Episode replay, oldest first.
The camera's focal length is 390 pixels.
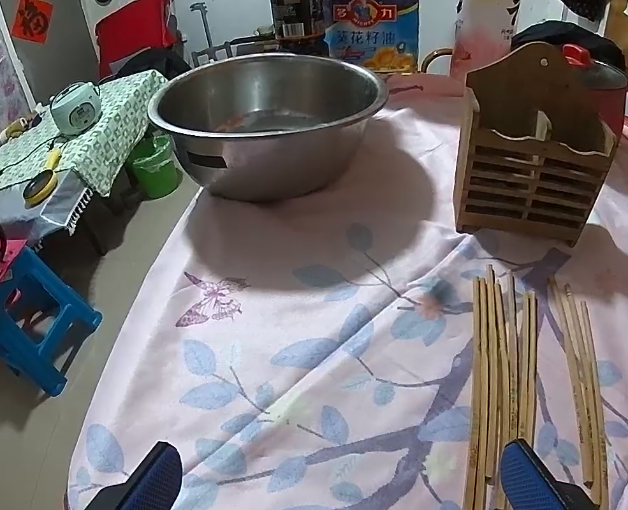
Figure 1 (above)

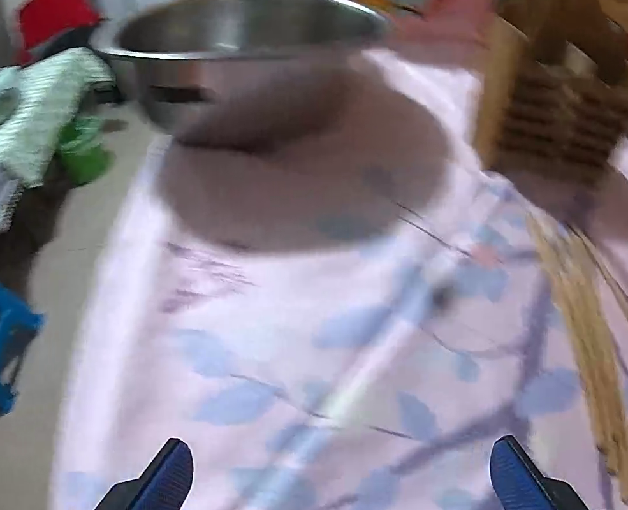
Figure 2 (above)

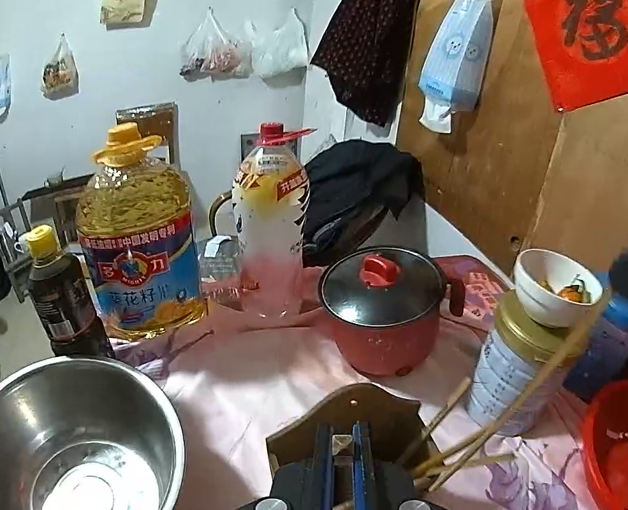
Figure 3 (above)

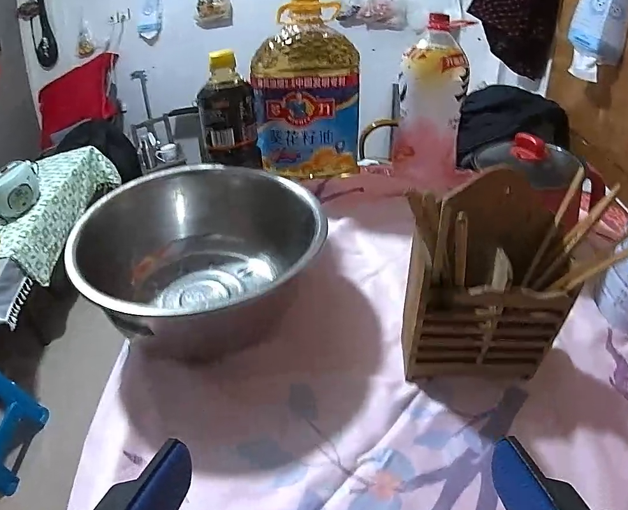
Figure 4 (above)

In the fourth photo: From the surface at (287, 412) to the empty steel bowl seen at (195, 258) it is 251 mm.
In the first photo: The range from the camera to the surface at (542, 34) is 888 mm.
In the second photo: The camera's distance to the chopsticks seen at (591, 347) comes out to 215 mm.
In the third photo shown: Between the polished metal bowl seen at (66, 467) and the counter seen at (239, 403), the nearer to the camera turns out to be the polished metal bowl.
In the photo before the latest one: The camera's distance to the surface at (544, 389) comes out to 407 mm.
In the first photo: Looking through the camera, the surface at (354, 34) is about 571 mm away.
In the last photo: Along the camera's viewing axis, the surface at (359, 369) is 372 mm out.
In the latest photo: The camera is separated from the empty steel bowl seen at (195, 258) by 498 mm.
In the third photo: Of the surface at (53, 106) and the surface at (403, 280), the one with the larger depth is the surface at (53, 106).
